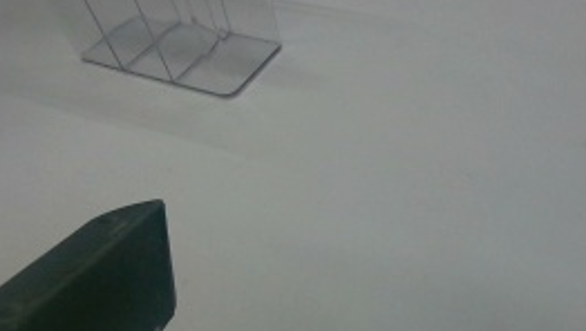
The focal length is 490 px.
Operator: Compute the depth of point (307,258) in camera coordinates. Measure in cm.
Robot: Close to 20.2 cm.
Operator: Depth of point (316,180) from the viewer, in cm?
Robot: About 23.1 cm from the camera.
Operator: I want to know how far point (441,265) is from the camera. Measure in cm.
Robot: Approximately 18.7 cm.
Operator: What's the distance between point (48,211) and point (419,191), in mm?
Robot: About 177 mm.
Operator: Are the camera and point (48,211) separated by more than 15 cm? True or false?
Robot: true
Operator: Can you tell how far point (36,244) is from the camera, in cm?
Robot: It's about 23.5 cm away.
